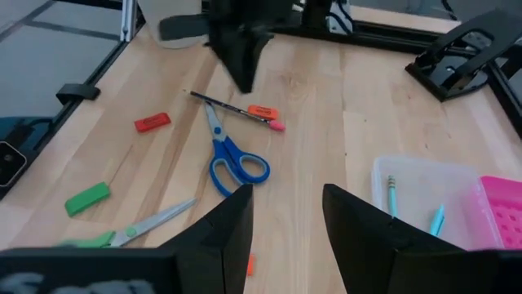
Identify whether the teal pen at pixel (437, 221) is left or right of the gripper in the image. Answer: Right.
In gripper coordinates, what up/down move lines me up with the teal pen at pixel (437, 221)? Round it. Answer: 0.14 meters down.
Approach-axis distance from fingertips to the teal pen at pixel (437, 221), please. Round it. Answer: 0.18 meters.
